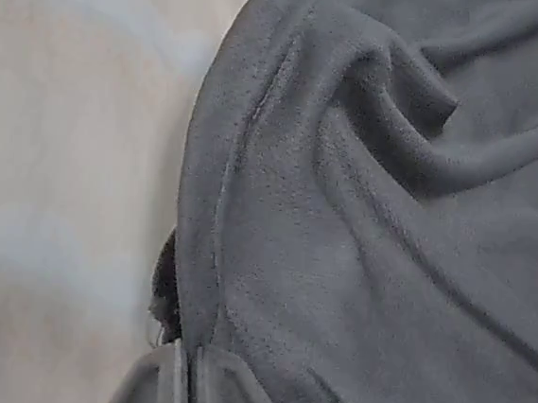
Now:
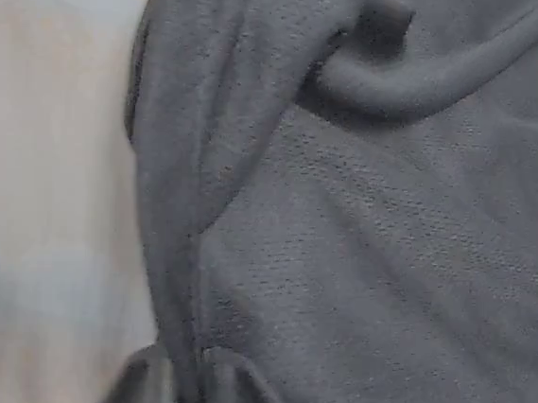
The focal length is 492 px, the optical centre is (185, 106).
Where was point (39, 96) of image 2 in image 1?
[134, 128]
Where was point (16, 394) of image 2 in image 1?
[77, 368]
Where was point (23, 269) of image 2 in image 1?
[102, 267]
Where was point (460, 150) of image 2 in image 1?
[476, 231]
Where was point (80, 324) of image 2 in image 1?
[140, 320]
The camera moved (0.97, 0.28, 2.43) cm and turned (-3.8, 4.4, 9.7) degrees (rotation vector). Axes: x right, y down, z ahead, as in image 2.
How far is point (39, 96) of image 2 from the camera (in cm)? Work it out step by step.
Same point in image 1: (134, 128)
Lens distortion: small
Without the rotation = (134, 128) rotated by (3.8, -4.4, -9.7) degrees = (97, 107)
Parallax in x = 97 − 39 = 58 px
Pixels from centre = 97 − 185 = -88 px
Depth = (focal length × move right − pixels from centre × move ahead) / parallax = (492 × 0.97 − (-88) × 2.43) / 58 = (477.24 − (-213.84)) / 58 = 691.08 / 58 = 11.9 cm
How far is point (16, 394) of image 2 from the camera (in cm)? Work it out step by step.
Same point in image 1: (77, 368)
Lens distortion: too large to triangulate
Depth ≈ 8.7 cm
